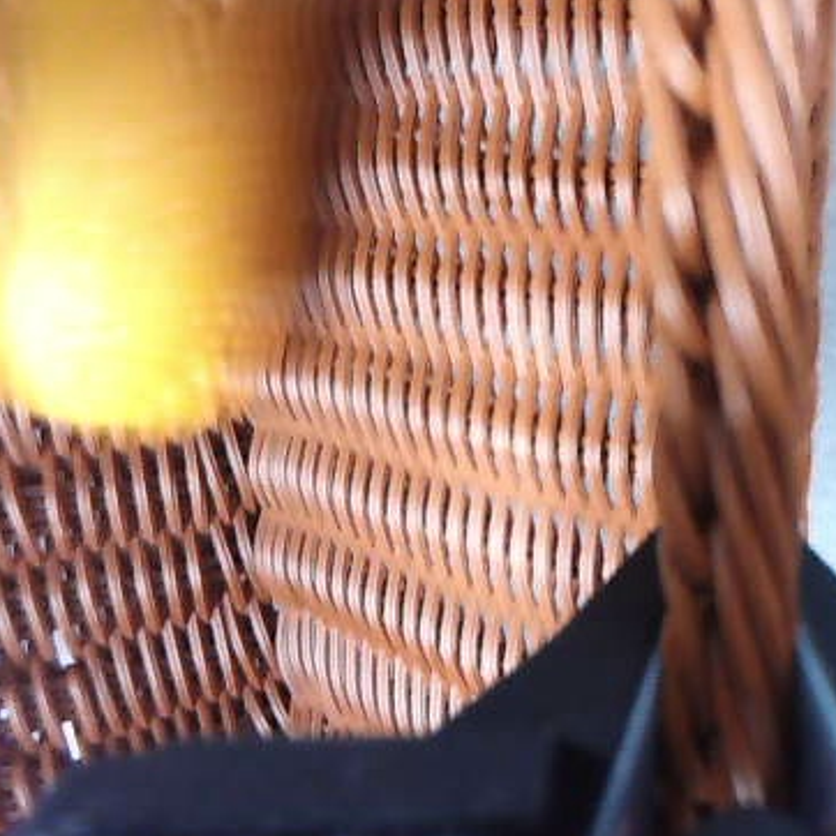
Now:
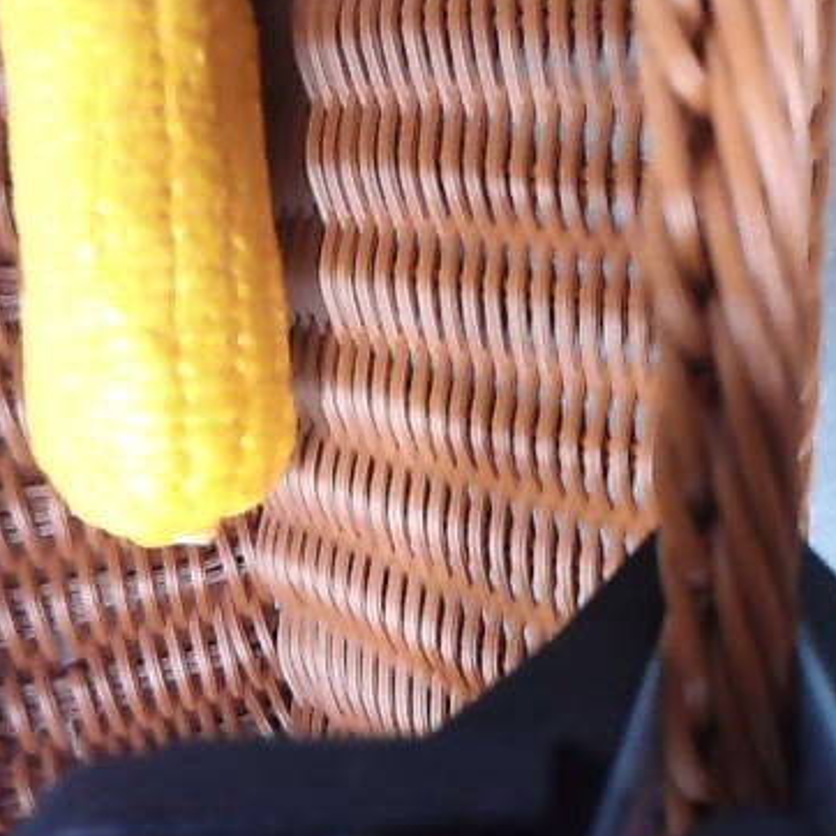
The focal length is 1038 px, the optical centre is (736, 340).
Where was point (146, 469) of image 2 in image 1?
hidden
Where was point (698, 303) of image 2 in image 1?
moved
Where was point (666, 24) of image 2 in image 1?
moved
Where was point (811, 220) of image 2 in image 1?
moved
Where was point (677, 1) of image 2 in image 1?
moved
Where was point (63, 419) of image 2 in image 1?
hidden
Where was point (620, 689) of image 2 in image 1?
on the gripper
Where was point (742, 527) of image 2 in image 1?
moved
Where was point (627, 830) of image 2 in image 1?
on the gripper
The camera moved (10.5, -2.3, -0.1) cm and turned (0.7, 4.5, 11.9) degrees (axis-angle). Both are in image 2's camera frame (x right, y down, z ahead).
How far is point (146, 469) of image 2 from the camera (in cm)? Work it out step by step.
In image 1: hidden, so can't triangulate
Depth ≈ 18.8 cm
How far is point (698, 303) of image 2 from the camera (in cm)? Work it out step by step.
In image 1: it moved, so can't triangulate
Depth ≈ 9.4 cm
